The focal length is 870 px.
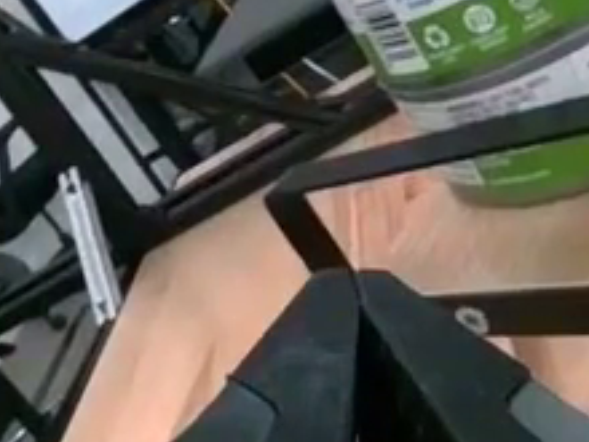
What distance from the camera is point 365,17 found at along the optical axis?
186 millimetres

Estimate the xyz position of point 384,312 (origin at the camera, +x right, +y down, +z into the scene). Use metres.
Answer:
(0.009, 0.009, 0.092)

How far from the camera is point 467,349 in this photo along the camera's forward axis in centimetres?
8.3

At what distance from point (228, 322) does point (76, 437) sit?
0.127 m

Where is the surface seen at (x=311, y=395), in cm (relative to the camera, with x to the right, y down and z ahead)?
(0.1, 1.4, 7.4)

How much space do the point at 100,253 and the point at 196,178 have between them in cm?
20.6

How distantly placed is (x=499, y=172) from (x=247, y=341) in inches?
15.41

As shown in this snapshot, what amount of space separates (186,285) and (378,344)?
62.9 cm

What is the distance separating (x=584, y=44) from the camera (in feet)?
0.552

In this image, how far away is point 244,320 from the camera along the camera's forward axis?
1.944 ft

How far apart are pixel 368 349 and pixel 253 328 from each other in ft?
1.611

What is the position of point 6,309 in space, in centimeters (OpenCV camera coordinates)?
(-29.6, 9.0, 89.7)

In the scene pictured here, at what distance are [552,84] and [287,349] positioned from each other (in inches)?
4.37

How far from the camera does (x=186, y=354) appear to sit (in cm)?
60.2

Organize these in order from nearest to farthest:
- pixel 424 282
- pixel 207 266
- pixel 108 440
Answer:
1. pixel 424 282
2. pixel 108 440
3. pixel 207 266

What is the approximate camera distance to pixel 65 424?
624mm

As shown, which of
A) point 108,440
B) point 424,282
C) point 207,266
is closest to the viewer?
point 424,282

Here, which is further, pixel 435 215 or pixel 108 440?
pixel 108 440

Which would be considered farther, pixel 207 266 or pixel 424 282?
pixel 207 266

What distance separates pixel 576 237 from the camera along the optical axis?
0.177 m

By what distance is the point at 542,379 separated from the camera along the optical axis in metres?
0.380

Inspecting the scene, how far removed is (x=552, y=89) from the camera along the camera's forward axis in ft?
0.566
